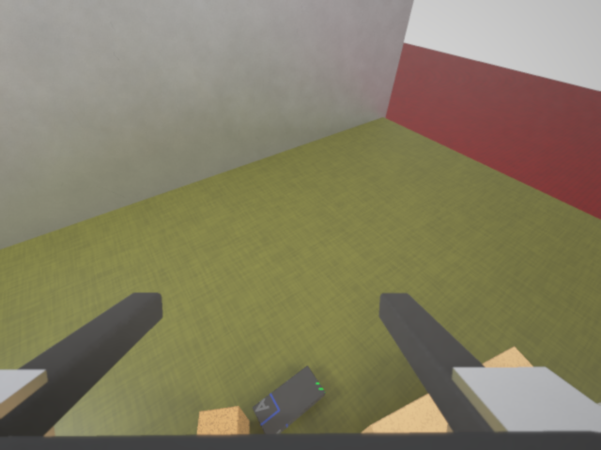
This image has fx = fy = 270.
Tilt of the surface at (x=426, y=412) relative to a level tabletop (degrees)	0
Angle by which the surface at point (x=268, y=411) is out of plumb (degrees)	90
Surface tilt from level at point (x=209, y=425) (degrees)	0
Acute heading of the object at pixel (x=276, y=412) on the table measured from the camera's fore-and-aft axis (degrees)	54
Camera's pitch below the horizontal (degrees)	46
